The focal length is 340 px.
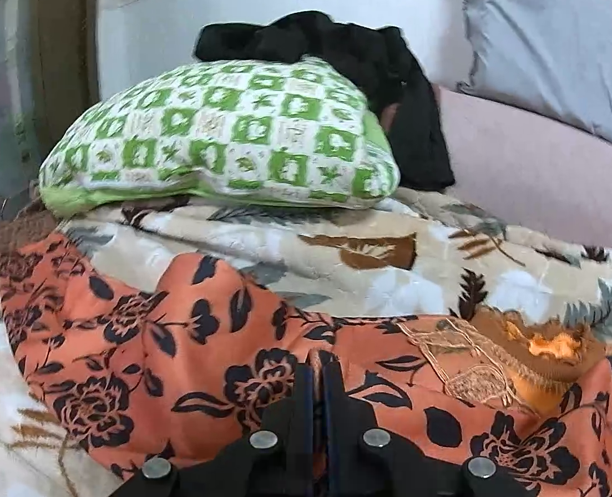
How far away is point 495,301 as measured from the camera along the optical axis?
1.026 ft

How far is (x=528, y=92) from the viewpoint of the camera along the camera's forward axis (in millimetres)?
475

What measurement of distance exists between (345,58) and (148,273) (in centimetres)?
43.2

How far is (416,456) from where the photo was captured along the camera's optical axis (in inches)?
2.55

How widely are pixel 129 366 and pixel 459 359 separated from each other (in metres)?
0.237

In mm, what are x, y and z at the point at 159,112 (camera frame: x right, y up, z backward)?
(-182, 174, -375)

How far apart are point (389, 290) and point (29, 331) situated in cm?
34.3

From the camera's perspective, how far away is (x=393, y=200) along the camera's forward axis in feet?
1.564

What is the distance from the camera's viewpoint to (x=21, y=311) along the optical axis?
0.256 m

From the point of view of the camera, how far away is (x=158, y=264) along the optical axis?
33.8cm

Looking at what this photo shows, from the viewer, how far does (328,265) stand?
12.81 inches

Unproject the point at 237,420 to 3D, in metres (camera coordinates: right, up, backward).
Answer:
(-0.041, -0.099, -0.176)

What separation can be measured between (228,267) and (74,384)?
0.500ft

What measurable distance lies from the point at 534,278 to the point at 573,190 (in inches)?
7.89

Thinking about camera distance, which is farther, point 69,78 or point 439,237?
point 69,78

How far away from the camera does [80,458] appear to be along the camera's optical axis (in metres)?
0.149

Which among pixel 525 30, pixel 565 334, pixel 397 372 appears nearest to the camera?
pixel 397 372

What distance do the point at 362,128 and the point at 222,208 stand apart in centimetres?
20.5

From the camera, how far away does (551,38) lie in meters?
0.423

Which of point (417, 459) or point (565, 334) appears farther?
point (565, 334)

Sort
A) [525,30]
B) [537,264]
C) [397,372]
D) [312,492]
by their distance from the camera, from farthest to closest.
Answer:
[525,30]
[537,264]
[397,372]
[312,492]

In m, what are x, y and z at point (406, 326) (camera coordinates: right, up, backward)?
(0.084, -0.064, -0.269)

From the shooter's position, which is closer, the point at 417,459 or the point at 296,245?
the point at 417,459
